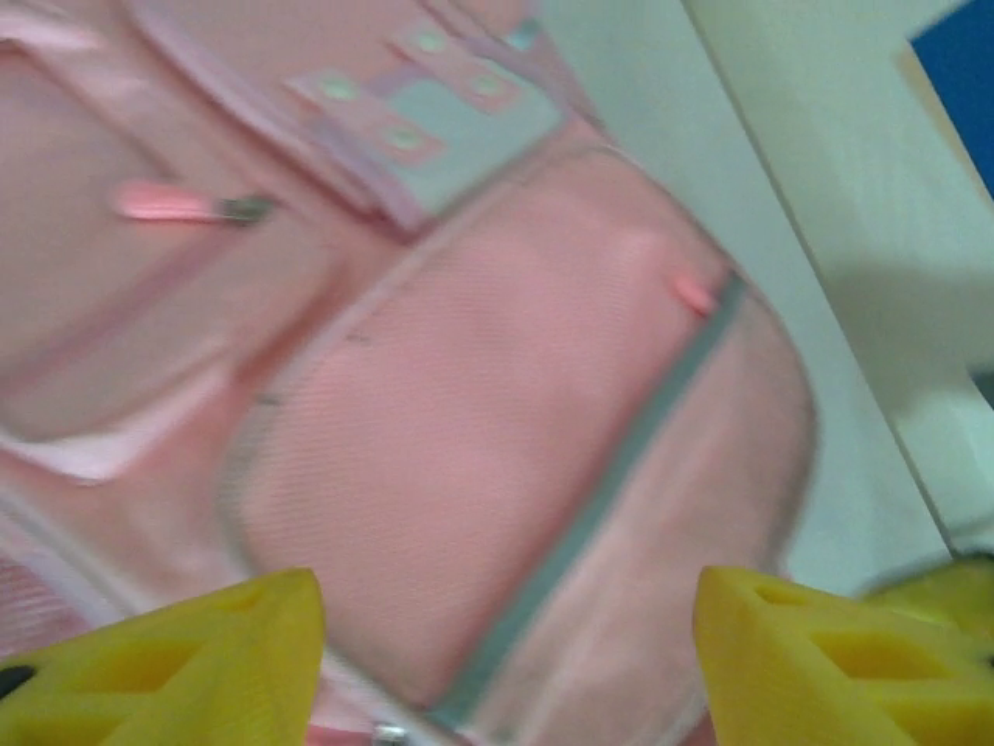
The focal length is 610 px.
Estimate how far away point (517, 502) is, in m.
0.183
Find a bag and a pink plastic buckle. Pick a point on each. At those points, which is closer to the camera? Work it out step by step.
Bag: pixel (547, 415), depth ≈ 19.7 cm
Pink plastic buckle: pixel (423, 42), depth ≈ 27.5 cm
Compare the depths: 19.7 < 27.5
Closer to the camera: bag
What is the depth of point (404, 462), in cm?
17.1
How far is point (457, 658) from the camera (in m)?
0.159
